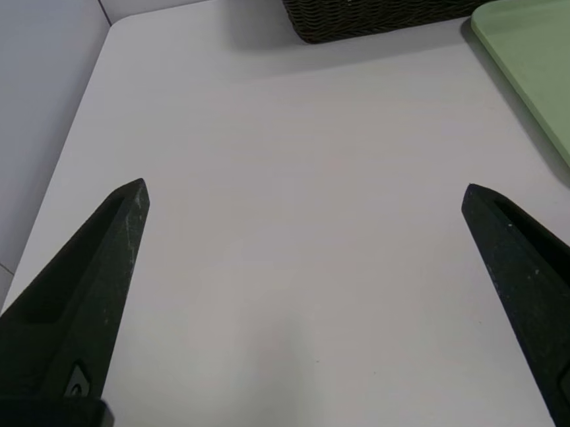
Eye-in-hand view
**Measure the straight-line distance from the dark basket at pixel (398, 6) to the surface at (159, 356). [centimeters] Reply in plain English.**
A straight line from the dark basket at pixel (398, 6) to the surface at (159, 356) would be 39.5 centimeters long.

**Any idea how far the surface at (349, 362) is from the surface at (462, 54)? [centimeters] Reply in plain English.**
From the surface at (349, 362) to the surface at (462, 54) it is 32.3 centimeters.

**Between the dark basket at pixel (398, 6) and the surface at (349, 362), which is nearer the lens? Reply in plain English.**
For the surface at (349, 362) versus the dark basket at pixel (398, 6), closer to the camera is the surface at (349, 362).

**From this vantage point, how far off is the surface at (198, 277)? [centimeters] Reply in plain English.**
The surface at (198, 277) has a depth from the camera of 30.2 centimeters.

